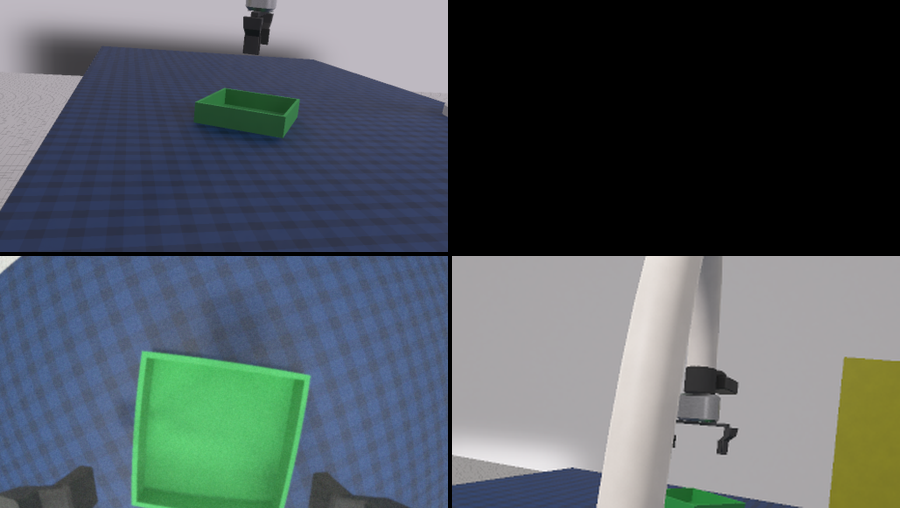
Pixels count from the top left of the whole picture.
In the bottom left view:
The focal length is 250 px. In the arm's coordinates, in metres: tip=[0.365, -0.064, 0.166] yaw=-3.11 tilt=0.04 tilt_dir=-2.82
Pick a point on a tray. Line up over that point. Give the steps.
Tray: pixel (215, 436)
Where the gripper would land: (205, 438)
Offset right in the image: about 0.009 m
Offset up in the image: about 0.001 m
Image right, in the arm's axes = (cos(yaw), sin(yaw)) = (cos(-3.11), sin(-3.11)) = (-1.000, -0.032)
Image up, in the arm's axes = (-sin(yaw), cos(yaw)) = (0.032, -1.000)
Move = offset right * image right + offset up * image up = 0.009 * (-1.000, -0.032) + 0.001 * (0.032, -1.000) = (-0.009, -0.001) m
Goal = tip + move = (0.365, -0.064) + (-0.009, -0.001) = (0.356, -0.065) m
Length of the move = sqrt((-0.009)^2 + (-0.001)^2) = 0.009 m
Lined up before the move (within 0.02 m)? 0.009 < 0.02, so yes
